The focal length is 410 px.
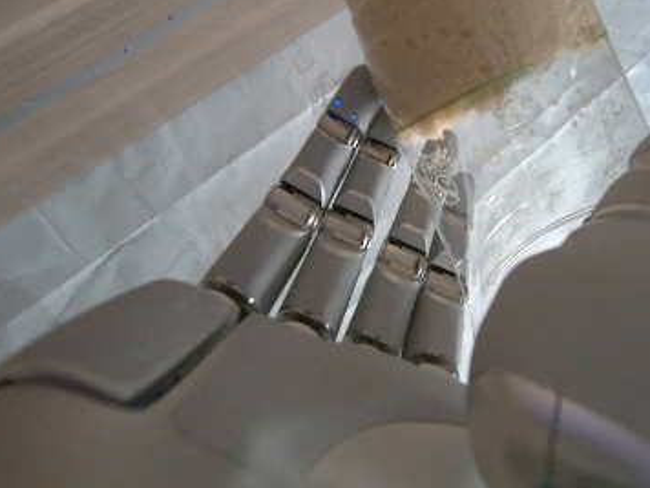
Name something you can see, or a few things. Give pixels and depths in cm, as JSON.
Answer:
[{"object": "sugar cup", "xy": [470, 17], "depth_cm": 8.6}]

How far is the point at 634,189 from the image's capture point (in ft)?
0.270

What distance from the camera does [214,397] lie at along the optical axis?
2.53 inches

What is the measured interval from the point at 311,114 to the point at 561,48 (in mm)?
489

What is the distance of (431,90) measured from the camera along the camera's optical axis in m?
0.096

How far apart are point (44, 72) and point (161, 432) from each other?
0.243 meters

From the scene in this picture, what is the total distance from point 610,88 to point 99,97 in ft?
1.084

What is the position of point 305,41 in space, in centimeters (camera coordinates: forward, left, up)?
(54.0, 2.0, 24.3)

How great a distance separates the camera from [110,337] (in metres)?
0.070

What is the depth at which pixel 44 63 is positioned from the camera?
0.232 metres

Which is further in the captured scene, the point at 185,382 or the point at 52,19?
the point at 52,19

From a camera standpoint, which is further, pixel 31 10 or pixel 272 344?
pixel 31 10

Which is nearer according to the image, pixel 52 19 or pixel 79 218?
pixel 52 19

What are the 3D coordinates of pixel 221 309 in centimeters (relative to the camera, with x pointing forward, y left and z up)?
(8.0, 1.8, -1.1)

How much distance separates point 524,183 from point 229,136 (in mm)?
490

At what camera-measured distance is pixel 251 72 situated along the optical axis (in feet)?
1.755

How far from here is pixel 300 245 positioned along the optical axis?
0.110m

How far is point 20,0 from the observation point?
17.9cm
